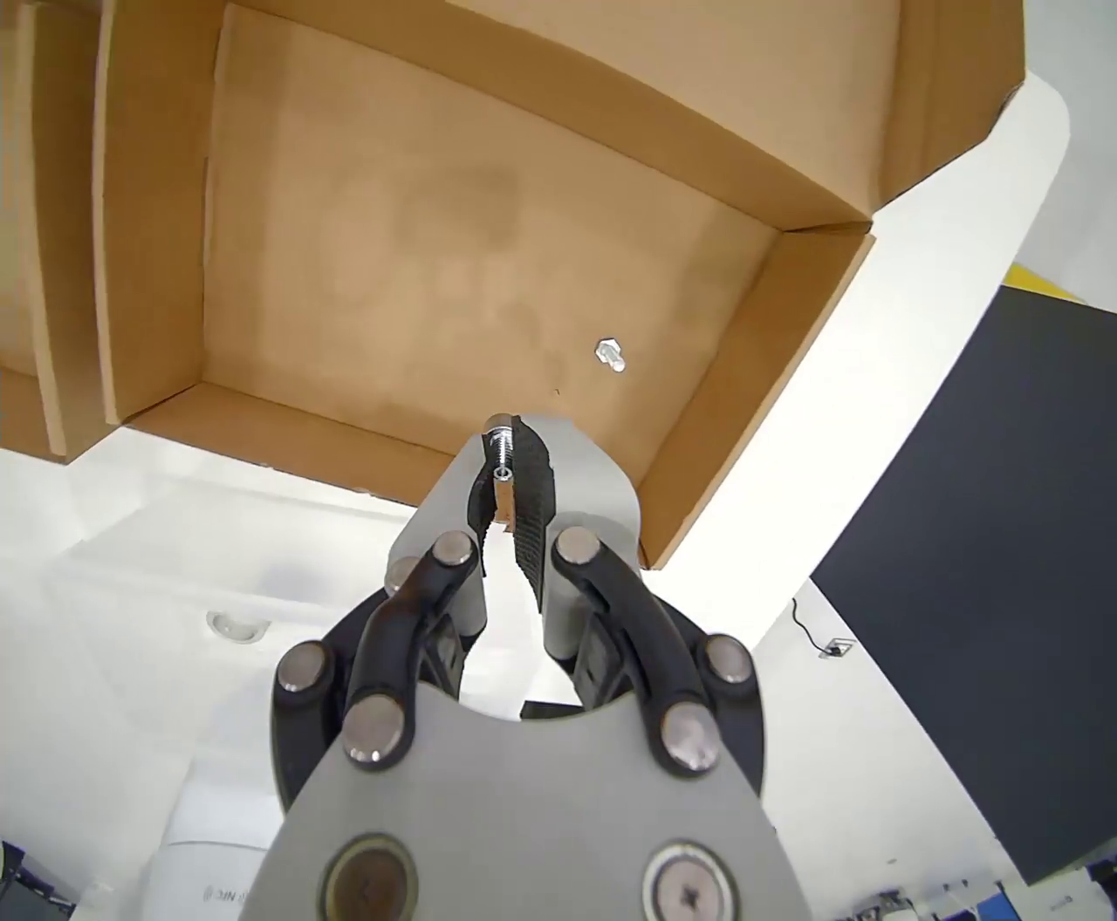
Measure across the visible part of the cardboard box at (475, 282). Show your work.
Physical span ≈ 33.5 cm
Edge pixels: (98, 282), (847, 282)
Span in pixels = 847 - 98 = 749 px
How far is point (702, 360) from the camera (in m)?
0.261
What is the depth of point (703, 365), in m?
0.263
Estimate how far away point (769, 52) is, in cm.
15.5
